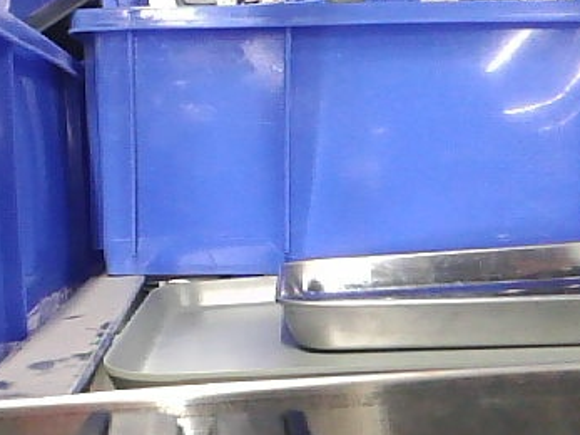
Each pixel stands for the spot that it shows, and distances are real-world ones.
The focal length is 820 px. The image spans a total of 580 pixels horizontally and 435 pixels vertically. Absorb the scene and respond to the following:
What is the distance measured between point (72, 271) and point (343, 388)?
0.941 feet

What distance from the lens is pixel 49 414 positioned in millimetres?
258

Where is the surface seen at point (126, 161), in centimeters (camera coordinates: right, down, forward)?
(-11.0, -3.8, 54.4)

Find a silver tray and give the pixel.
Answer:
(505,296)

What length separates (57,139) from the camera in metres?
0.498

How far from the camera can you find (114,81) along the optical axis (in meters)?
0.537

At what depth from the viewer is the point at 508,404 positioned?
26.9 cm

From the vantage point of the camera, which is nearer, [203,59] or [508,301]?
[508,301]

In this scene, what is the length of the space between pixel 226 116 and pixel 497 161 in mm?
180

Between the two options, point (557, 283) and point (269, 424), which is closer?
point (269, 424)

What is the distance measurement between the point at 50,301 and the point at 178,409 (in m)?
0.197

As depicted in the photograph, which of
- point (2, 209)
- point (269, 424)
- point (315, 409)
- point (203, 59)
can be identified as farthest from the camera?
point (203, 59)

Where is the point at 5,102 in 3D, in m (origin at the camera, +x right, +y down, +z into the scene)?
(-0.140, -0.057, 0.393)

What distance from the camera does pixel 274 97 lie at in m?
0.543

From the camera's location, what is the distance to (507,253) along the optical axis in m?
0.562

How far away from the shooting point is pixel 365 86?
0.547 meters

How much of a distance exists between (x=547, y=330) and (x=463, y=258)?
0.501 ft

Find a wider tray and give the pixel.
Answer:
[206, 347]

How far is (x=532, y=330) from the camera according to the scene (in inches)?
16.05
